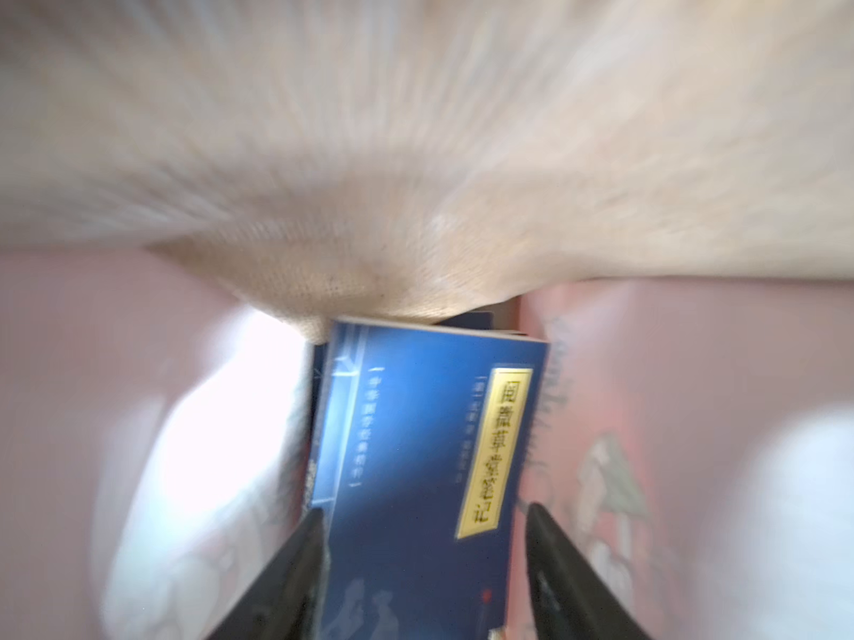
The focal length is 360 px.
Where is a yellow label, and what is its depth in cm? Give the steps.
Pixel: (510, 381)
Endpoints: (477, 533), (512, 369)
Apparent size = sqrt((512 - 477)^2 + (533 - 369)^2) = 168 px
Real size: about 7.5 cm
Depth = focal length * real size / apparent size = 360 * 7.5 / 168 = 16.1 cm
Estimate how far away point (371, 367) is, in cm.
12.9
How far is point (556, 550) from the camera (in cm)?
7.5
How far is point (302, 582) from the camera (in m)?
0.077
